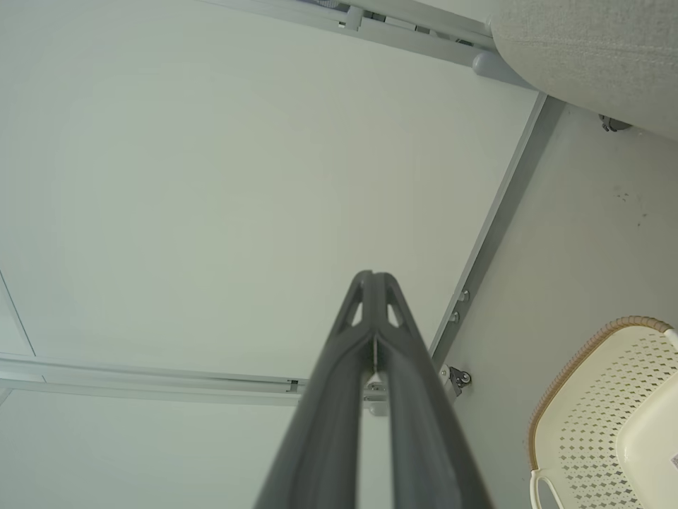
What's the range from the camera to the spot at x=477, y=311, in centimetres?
95.4 centimetres
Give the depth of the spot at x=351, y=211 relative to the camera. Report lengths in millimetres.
814 millimetres
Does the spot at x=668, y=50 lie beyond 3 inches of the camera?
Yes
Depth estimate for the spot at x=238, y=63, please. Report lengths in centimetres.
65.5 centimetres
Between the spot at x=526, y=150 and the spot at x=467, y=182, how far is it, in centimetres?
15.3 centimetres
